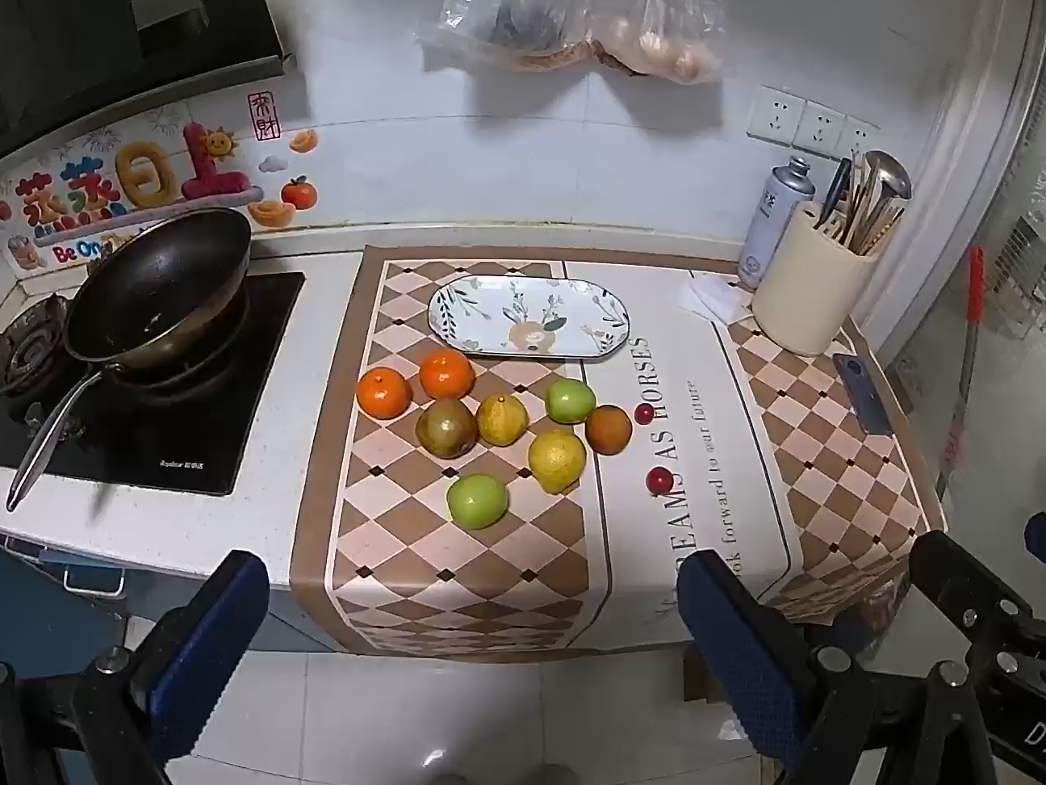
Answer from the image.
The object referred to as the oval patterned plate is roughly 29.1 cm long.
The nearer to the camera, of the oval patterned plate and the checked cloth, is the checked cloth.
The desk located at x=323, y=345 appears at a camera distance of 67.9 cm.
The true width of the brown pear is 6.3 cm.
